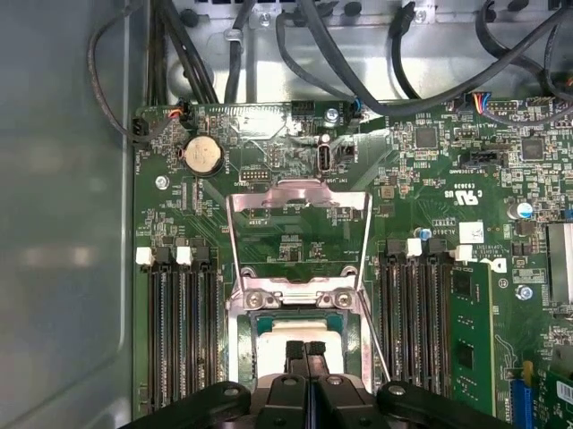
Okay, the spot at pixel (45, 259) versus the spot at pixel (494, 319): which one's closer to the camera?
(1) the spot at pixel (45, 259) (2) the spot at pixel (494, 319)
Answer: 1
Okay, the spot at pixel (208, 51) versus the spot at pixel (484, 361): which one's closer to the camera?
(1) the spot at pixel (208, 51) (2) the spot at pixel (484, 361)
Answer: 2
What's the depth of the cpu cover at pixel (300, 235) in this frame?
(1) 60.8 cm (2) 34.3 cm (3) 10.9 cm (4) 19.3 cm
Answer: 4
